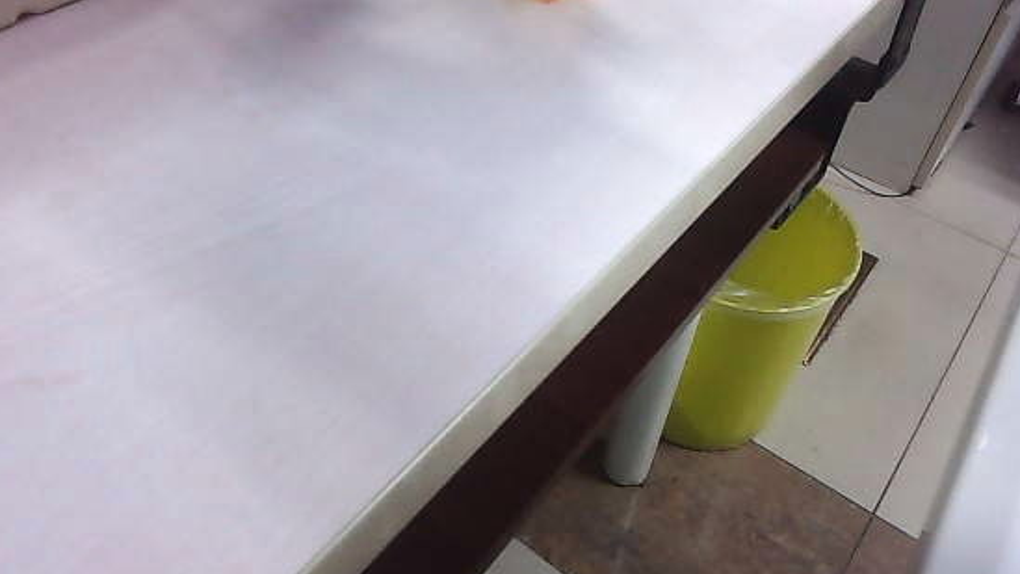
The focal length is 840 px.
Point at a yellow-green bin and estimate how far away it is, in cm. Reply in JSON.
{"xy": [766, 313], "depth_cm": 87.6}
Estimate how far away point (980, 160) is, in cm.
153.2
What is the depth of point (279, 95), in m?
0.301
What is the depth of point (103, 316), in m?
0.228
